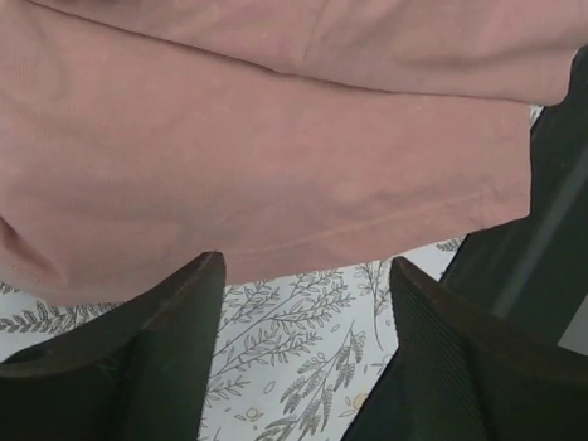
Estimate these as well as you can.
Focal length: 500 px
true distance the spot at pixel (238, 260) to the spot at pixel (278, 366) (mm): 66
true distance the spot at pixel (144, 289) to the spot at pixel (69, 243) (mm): 41
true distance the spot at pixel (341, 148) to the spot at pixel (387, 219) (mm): 49
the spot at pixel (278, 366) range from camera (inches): 10.4
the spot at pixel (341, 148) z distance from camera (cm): 24.5
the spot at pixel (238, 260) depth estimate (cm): 24.1
